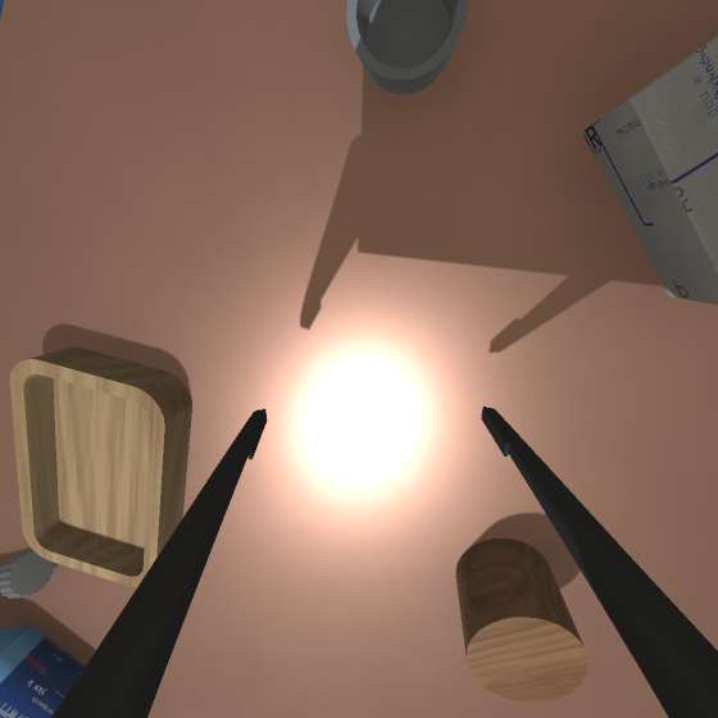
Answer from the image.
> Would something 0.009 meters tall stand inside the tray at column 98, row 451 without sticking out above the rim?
yes
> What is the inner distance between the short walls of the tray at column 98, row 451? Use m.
0.123
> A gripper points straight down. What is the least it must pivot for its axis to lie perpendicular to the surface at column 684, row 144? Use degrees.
0
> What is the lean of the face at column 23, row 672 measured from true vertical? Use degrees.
0
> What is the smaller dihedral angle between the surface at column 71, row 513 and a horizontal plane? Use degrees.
0
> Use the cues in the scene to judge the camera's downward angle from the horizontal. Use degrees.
72
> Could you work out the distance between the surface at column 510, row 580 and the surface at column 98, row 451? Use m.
0.247
